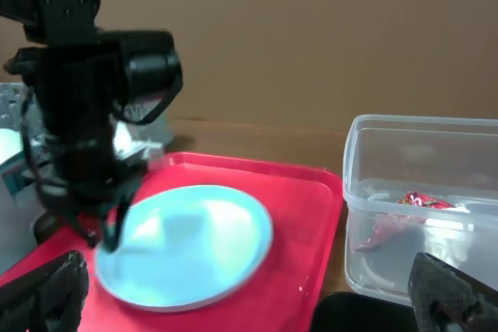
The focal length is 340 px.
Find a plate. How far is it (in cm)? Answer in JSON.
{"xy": [191, 253], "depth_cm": 35.3}
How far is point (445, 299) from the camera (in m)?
0.078
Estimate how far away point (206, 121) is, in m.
0.712
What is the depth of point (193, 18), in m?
0.627
